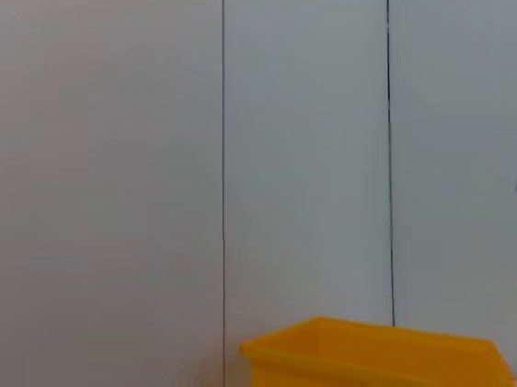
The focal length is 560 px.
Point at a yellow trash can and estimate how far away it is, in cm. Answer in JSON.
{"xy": [376, 354], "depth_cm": 56.2}
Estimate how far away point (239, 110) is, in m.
0.605
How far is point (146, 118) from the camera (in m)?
0.500
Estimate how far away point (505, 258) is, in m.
0.804
